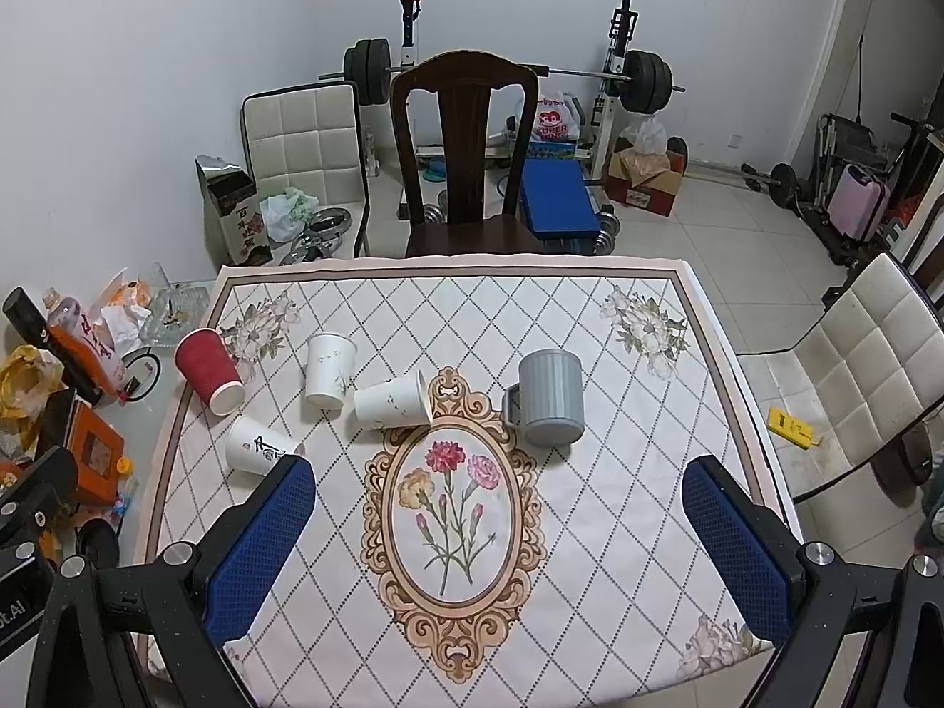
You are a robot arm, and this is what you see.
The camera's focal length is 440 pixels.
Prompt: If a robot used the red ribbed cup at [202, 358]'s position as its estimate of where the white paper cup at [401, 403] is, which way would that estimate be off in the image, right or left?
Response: left

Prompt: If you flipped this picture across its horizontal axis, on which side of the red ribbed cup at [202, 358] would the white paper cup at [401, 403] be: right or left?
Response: right

